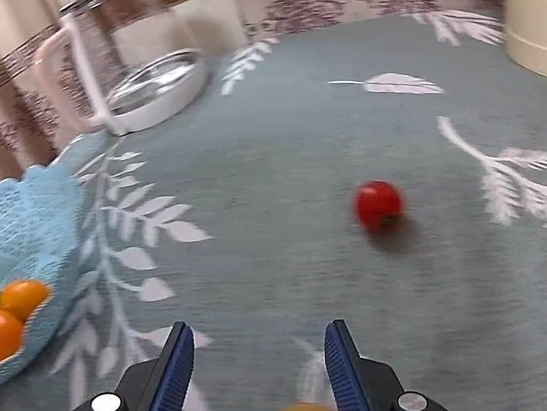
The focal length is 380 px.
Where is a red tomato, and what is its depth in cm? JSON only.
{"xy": [377, 199], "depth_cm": 19.8}
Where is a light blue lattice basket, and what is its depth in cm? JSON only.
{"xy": [21, 232], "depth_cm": 31.7}
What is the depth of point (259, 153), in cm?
30.1
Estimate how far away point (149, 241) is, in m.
0.275
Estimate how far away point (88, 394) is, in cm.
19.6
